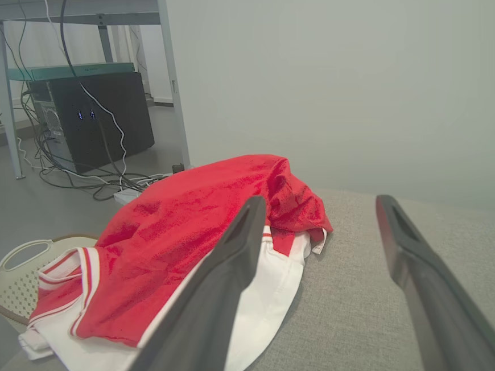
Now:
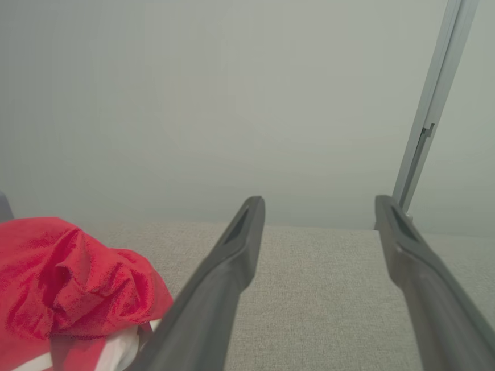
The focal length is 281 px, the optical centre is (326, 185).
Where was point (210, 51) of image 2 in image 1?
[351, 56]
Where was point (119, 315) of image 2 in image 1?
[307, 218]
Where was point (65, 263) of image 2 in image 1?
[282, 174]
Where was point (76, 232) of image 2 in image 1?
[285, 160]
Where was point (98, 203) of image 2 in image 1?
hidden
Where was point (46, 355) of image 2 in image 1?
[268, 227]
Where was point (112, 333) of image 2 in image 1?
[299, 231]
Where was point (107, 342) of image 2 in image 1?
[295, 236]
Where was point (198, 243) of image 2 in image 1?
[342, 200]
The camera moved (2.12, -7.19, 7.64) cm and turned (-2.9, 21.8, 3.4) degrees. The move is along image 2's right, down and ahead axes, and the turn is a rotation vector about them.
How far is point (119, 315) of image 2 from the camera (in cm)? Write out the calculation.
Same point in image 1: (307, 218)
Lens distortion: too large to triangulate
Depth by eye ~ 20.7 cm
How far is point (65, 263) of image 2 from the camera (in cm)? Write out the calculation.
Same point in image 1: (282, 174)
Lens distortion: too large to triangulate
Depth by eye ~ 18.2 cm
